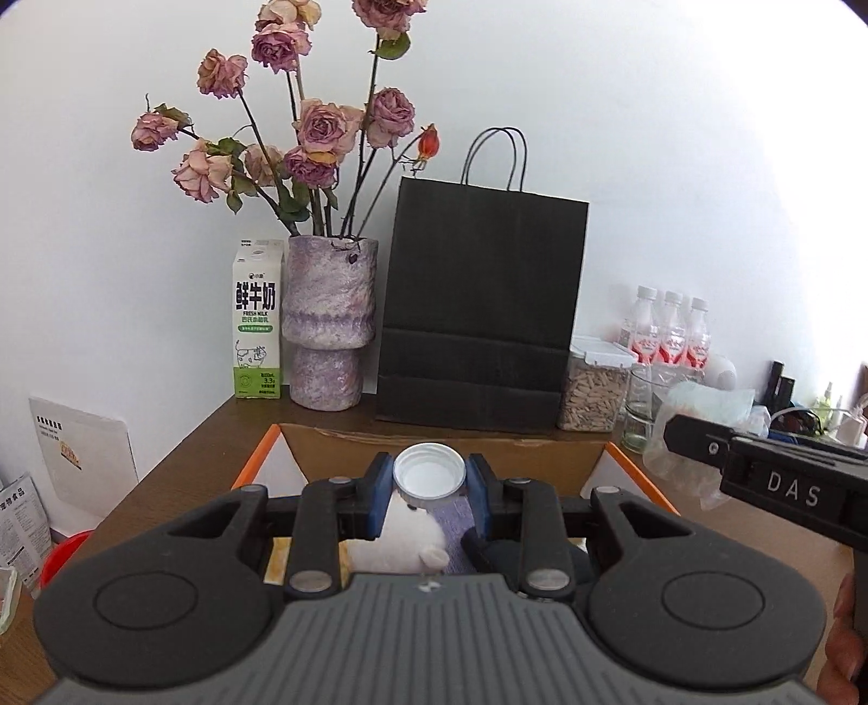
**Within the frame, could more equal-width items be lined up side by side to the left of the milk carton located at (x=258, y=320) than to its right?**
No

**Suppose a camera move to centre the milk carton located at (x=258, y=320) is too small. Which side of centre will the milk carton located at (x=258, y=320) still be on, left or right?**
Left

